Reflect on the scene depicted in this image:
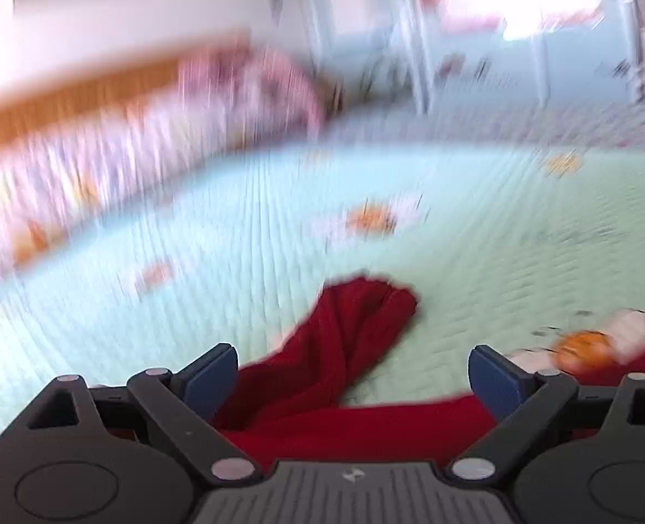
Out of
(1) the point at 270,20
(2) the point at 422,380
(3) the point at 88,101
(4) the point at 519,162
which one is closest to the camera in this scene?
(2) the point at 422,380

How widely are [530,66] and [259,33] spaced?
4.925 feet

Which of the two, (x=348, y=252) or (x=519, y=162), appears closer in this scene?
(x=348, y=252)

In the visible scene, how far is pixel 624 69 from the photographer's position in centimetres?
150.0

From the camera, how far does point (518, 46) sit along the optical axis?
1778 millimetres

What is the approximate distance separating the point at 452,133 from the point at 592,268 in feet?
2.408

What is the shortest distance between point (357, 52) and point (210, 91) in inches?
57.81

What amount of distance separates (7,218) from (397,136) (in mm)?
1026

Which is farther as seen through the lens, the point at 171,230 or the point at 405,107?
the point at 405,107

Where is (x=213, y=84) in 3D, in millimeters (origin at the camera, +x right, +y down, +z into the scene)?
(-353, -554, 1175)

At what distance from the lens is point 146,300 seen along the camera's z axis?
1.669ft

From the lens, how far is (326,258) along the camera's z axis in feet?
1.594

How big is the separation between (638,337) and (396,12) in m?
2.365

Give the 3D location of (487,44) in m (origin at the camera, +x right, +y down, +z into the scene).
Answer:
(0.876, -1.185, 1.864)

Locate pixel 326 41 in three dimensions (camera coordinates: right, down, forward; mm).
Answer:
(0, -1420, 2376)

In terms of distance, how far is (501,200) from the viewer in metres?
0.511

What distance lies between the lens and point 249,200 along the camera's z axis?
81.8 cm

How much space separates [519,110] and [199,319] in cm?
113.9

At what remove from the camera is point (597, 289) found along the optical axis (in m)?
0.287

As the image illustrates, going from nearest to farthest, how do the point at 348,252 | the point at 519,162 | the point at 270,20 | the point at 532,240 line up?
the point at 532,240, the point at 348,252, the point at 519,162, the point at 270,20

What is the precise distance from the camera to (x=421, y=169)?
2.400 feet

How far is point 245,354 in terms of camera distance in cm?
34.8

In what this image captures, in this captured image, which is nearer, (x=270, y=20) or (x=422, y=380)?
(x=422, y=380)
